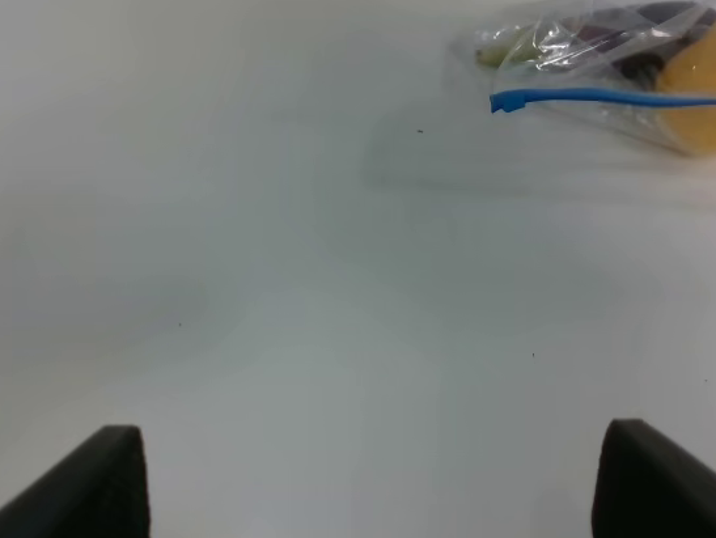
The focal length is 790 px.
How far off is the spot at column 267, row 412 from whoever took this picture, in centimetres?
Approximately 38.1 centimetres.

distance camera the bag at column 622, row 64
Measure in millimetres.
Approximately 527 millimetres.

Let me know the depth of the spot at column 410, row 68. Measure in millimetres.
Approximately 548 millimetres.

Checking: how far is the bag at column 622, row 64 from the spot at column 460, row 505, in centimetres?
Approximately 31.8 centimetres.

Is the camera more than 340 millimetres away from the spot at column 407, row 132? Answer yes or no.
Yes.

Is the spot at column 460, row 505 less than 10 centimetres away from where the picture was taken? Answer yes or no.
No.

